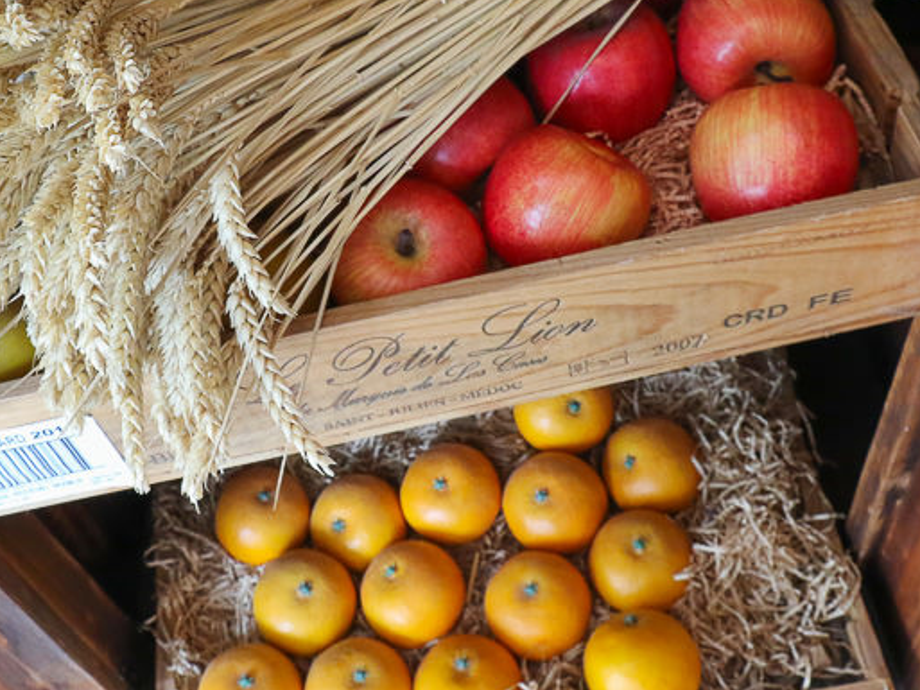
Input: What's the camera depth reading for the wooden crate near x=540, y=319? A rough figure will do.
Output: 691 mm
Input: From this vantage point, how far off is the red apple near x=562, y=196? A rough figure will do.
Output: 711 mm
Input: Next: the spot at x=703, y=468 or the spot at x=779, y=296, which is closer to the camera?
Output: The spot at x=779, y=296
